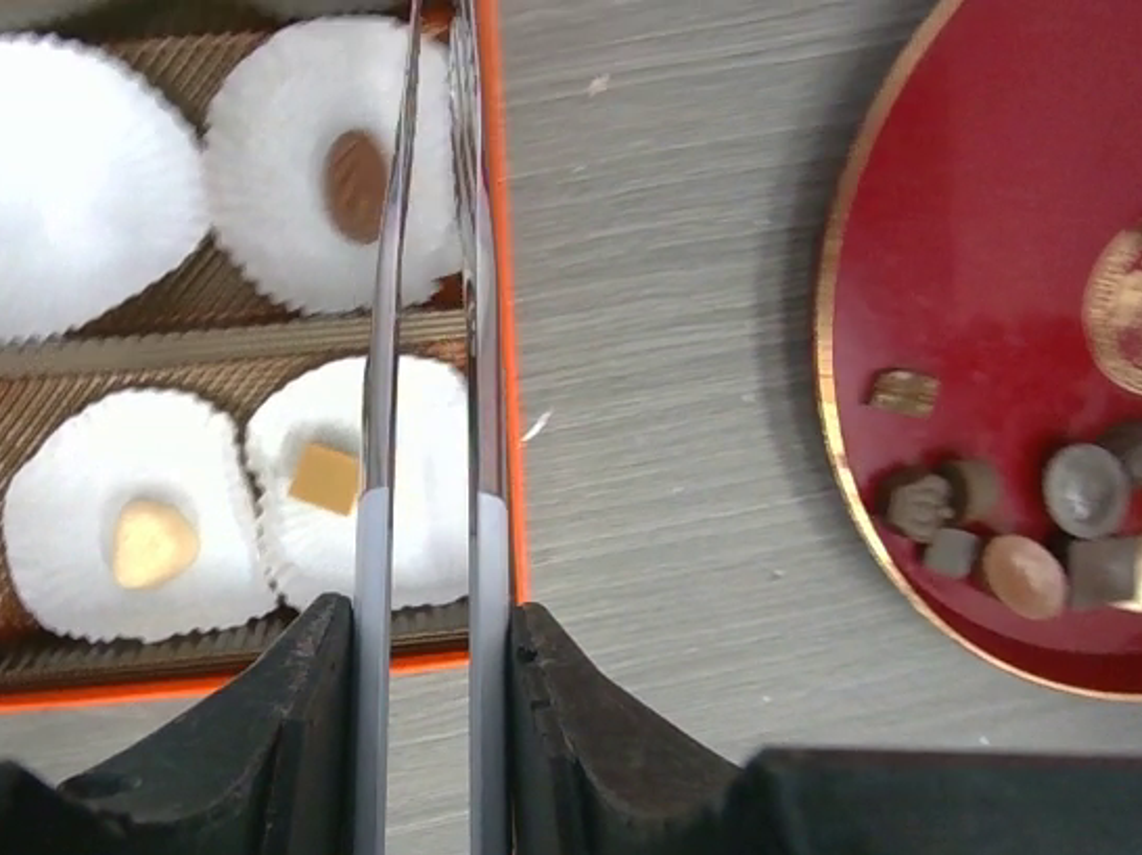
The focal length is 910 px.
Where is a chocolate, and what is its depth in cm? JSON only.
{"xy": [1088, 490], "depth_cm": 33.3}
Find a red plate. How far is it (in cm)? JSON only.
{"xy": [1063, 105], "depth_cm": 32.1}
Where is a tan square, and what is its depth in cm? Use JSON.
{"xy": [325, 479], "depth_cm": 31.4}
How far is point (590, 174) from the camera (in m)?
0.317
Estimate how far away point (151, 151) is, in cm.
28.6
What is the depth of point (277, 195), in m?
0.301
